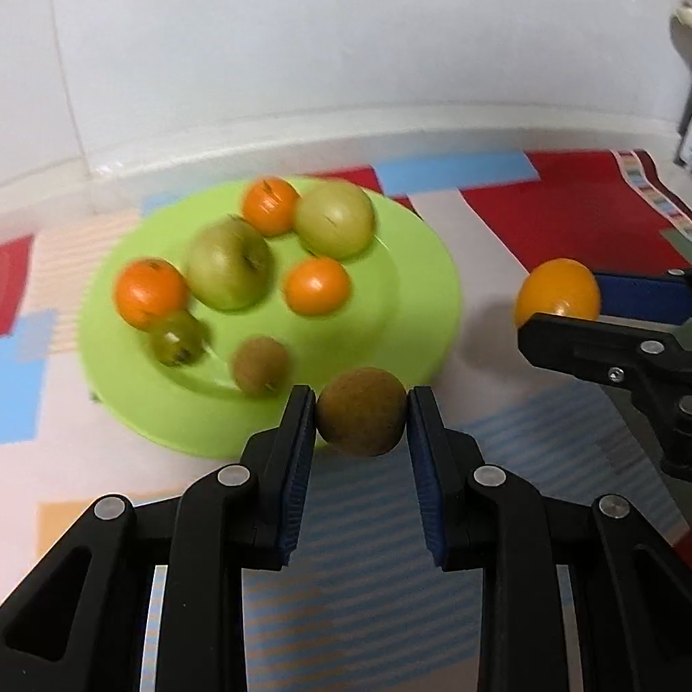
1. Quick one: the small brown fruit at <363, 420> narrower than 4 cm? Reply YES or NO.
YES
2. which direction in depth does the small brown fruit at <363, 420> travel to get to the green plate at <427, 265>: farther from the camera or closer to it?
farther
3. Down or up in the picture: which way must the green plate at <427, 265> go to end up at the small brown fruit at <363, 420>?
down
